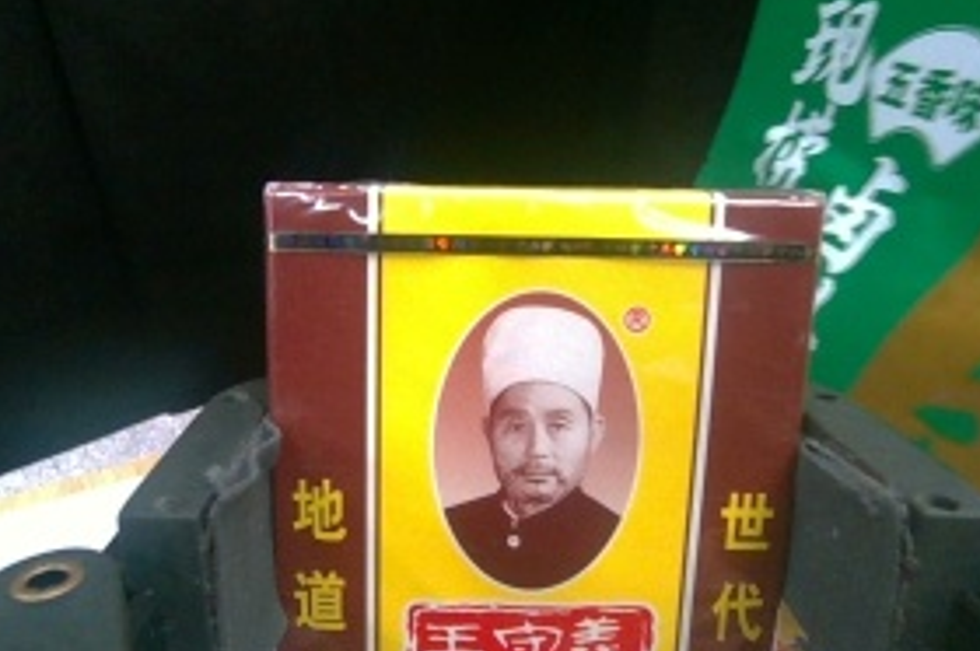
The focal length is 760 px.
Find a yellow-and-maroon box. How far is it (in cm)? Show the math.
Pixel: (540, 341)
Endpoints: (279, 491), (790, 501)
Apparent size = sqrt((790 - 279)**2 + (501 - 491)**2) = 511 px
Actual size ~ 5.7 cm
Distance from the camera = focal length * actual size / apparent size = 760 * 5.7 / 511 = 8.5 cm
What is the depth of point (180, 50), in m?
0.932
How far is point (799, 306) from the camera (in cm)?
8.0
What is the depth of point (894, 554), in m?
0.069
